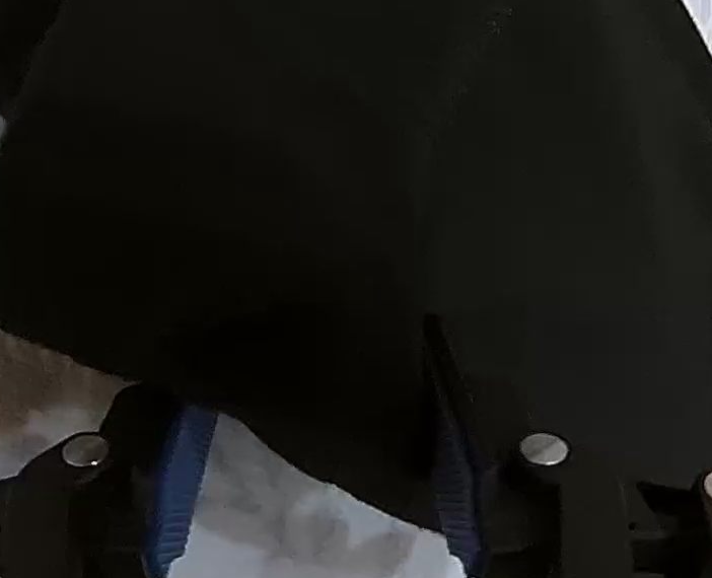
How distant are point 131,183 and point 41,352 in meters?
0.034

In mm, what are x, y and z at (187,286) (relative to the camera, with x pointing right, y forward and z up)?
(-28, 102, 0)

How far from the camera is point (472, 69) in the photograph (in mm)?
137

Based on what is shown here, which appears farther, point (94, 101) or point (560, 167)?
point (560, 167)

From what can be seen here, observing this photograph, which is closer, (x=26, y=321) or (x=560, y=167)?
(x=26, y=321)

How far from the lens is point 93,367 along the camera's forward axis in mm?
101

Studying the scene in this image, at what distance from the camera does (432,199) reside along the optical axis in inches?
5.37

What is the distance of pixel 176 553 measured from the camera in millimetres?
85

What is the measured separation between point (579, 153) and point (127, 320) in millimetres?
134

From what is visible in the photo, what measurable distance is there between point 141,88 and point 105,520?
0.065 metres

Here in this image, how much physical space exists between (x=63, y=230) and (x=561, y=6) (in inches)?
5.62

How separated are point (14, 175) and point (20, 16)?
0.083 ft

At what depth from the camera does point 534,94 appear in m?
0.156

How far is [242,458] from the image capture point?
12.7cm

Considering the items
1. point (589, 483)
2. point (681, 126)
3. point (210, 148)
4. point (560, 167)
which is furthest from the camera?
point (681, 126)

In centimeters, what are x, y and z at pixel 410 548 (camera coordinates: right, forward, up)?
(1.6, 16.5, -7.3)

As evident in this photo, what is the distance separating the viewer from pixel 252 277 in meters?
0.107

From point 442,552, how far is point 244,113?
13.9 centimetres

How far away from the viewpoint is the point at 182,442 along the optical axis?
0.305 feet

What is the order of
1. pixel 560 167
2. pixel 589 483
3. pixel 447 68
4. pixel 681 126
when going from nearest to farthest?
1. pixel 589 483
2. pixel 447 68
3. pixel 560 167
4. pixel 681 126

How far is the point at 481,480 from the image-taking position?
0.270ft

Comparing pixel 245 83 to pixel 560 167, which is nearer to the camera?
pixel 245 83

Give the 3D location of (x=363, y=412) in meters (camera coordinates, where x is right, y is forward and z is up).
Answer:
(0.002, 0.117, -0.024)
